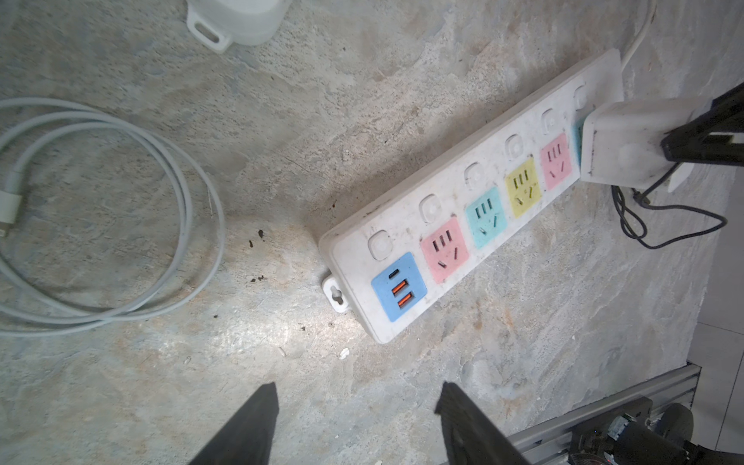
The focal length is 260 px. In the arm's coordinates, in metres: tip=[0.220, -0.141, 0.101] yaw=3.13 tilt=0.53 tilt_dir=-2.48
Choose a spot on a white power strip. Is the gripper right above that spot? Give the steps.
White power strip: pixel (414, 241)
Where the gripper would land: (306, 303)
Offset right in the picture ≈ 0.064 m
Offset up in the picture ≈ 0.041 m
Picture right, in the arm's axes = (cos(yaw), sin(yaw)) = (cos(3.13), sin(3.13)) = (-1.000, 0.012)
Picture up, in the arm's axes = (-sin(yaw), cos(yaw)) = (-0.012, -1.000)
Move = offset right · picture right + offset up · picture up = 0.064 · (-1.000, 0.012) + 0.041 · (-0.012, -1.000) = (-0.064, -0.040) m
New position = tip + move = (0.220, -0.141) + (-0.064, -0.040) = (0.156, -0.181) m
Length of the move = √((-0.064)² + (-0.040)²) = 0.075 m
Lined up (within 0.02 m)? 0.075 ≥ 0.02, so no
